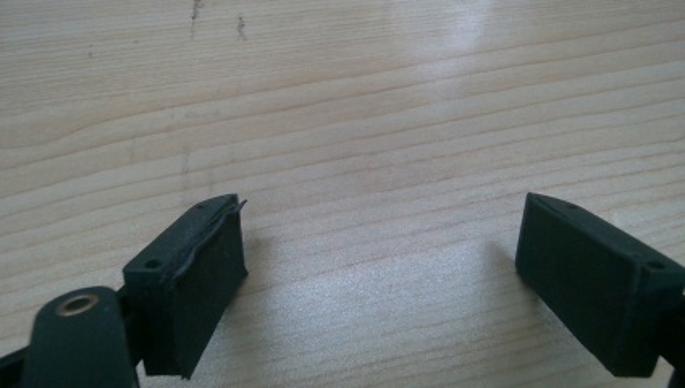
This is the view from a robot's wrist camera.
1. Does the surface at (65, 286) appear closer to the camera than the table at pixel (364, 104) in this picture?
Yes.
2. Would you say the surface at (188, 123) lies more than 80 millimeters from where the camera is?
Yes.
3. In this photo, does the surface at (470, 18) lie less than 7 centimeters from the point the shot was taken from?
No.
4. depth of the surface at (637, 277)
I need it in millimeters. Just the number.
60
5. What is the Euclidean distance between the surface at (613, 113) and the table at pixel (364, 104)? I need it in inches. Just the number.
3.7
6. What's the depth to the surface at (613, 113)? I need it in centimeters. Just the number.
13.0
